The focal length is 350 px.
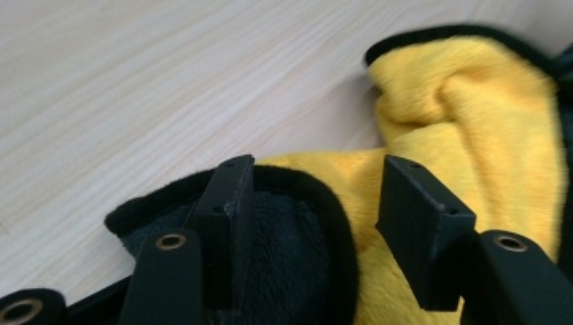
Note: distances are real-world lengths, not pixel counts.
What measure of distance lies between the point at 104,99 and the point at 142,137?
37 mm

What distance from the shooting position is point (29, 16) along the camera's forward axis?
232 mm

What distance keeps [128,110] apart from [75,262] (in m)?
0.087

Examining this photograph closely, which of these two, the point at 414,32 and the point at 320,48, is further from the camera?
the point at 320,48

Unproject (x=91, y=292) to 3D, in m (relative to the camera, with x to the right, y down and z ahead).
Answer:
(-0.084, 0.056, 0.149)

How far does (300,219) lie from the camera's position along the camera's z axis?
0.152m

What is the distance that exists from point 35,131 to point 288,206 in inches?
5.72

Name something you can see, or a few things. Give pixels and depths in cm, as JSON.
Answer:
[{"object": "folded cloth", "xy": [460, 128], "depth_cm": 16.3}]

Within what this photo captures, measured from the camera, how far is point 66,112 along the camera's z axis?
19.5 cm

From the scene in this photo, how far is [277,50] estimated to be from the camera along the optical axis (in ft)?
0.769

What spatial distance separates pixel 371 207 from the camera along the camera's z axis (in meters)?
0.166

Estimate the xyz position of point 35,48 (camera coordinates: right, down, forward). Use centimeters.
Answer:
(-15.9, -7.2, 21.7)

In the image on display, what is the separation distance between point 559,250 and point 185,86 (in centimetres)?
21.8

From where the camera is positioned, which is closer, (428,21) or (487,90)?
(487,90)

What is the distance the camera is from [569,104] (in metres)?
0.192

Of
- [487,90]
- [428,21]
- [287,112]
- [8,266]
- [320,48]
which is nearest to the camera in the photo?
[8,266]

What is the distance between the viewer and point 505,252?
0.212 feet

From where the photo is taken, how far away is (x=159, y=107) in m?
0.202
